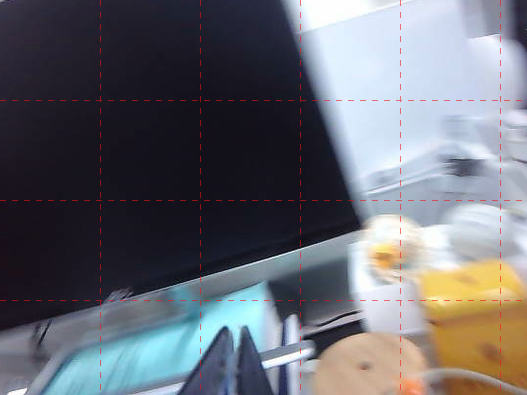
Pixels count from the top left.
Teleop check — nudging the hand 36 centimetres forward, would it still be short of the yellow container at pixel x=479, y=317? Nope.
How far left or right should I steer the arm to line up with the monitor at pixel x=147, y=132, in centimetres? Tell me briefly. 12.1 centimetres to the left, roughly.
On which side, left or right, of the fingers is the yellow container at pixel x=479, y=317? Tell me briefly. Easy: right.
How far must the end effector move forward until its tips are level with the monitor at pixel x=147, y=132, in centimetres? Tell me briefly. Roughly 30.3 centimetres.
